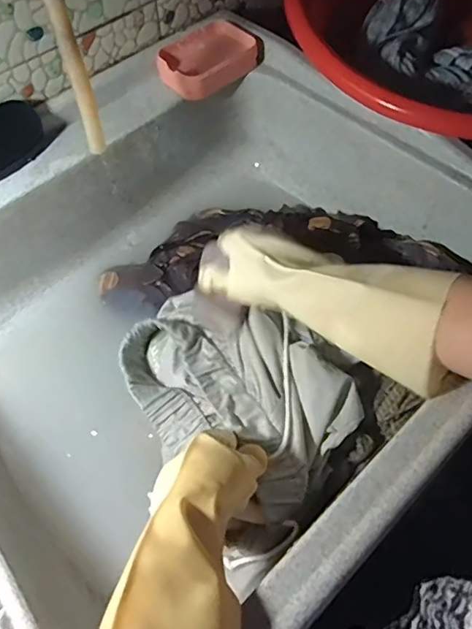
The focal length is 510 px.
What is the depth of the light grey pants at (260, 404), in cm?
53.6
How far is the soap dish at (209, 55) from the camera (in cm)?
67.9
